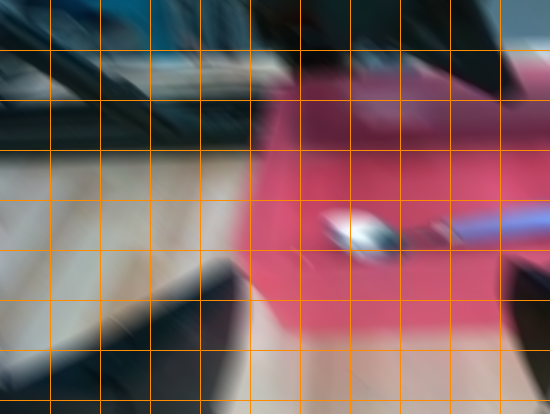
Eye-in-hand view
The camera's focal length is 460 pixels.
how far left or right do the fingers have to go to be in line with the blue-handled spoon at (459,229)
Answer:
right by 6 centimetres
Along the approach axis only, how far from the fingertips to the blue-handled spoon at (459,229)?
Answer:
17 centimetres
